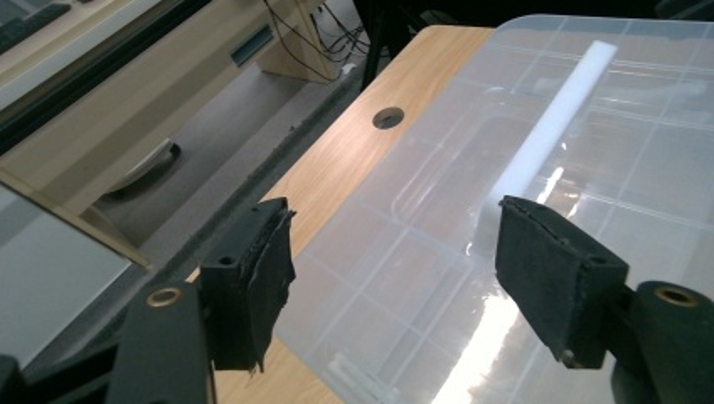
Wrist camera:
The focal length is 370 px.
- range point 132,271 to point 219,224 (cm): 35.5
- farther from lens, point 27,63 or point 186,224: point 186,224
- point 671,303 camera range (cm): 6.2
